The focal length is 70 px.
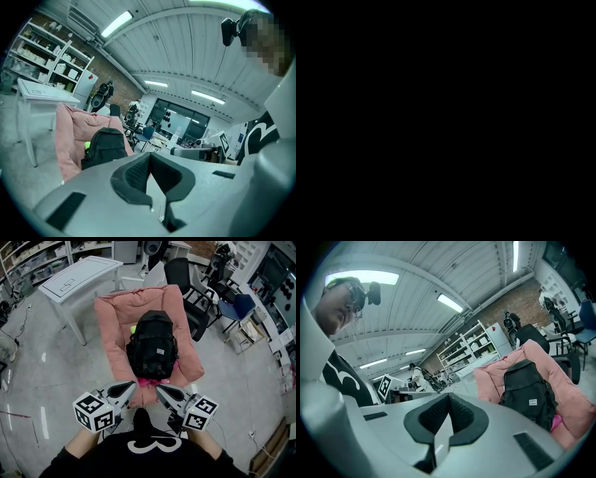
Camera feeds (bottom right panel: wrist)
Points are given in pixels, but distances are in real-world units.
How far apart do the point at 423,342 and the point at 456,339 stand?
1.94 m

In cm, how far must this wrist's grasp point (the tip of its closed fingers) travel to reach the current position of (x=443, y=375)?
437.4

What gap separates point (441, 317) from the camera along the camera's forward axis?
2.77m

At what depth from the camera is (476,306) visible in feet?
8.95

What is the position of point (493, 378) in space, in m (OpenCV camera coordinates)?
(0.400, 0.169, 0.553)

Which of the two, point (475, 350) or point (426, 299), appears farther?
point (475, 350)

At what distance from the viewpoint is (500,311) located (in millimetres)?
2400

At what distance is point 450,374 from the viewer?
13.510 feet

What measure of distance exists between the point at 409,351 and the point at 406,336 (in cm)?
102.6

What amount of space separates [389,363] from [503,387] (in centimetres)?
554.9

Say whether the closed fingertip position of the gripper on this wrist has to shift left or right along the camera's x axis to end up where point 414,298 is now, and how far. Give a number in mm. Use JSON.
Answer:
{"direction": "left", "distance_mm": 947}

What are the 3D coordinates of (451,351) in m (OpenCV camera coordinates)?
(0.146, -0.493, 4.040)

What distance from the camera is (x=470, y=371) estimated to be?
102.3 cm

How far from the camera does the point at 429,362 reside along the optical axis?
223.48 inches

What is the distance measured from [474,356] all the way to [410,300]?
3189mm

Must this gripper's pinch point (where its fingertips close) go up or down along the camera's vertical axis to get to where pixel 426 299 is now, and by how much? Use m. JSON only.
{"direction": "up", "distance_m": 1.847}

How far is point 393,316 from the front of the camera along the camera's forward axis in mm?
1548

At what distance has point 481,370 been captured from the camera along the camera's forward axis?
2.061 feet

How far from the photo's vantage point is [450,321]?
9.941 ft

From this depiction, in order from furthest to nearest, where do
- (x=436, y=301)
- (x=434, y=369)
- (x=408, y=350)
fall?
1. (x=434, y=369)
2. (x=408, y=350)
3. (x=436, y=301)

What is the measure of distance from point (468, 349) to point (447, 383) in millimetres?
2387

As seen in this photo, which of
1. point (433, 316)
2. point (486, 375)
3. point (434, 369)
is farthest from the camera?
point (434, 369)

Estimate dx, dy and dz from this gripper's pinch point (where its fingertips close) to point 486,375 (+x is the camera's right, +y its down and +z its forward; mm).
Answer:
(348, 93, 473)

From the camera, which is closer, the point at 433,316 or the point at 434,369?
the point at 433,316

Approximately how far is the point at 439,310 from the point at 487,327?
7.089 feet

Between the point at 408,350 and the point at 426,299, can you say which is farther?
the point at 408,350

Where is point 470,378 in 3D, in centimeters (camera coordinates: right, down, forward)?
(32.1, 29.6, 102.2)
